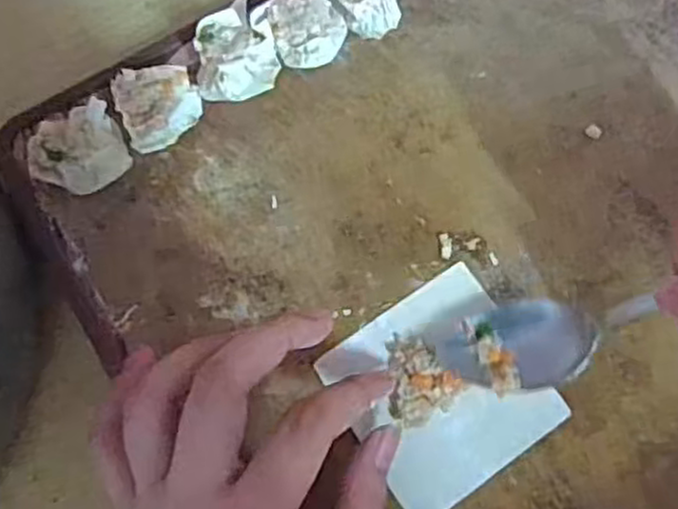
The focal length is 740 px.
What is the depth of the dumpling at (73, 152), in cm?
31.3
